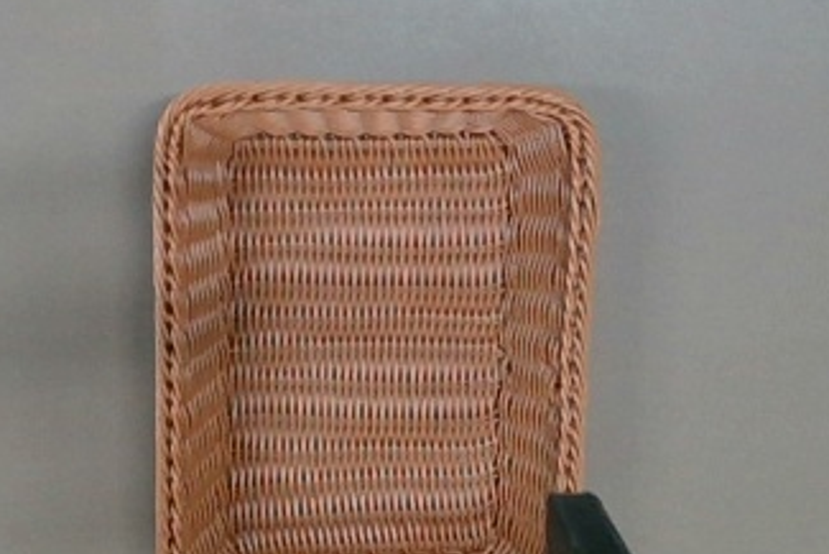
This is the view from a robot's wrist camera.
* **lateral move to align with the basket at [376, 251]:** 4.8 centimetres to the right
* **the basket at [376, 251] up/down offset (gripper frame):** 5.0 centimetres down
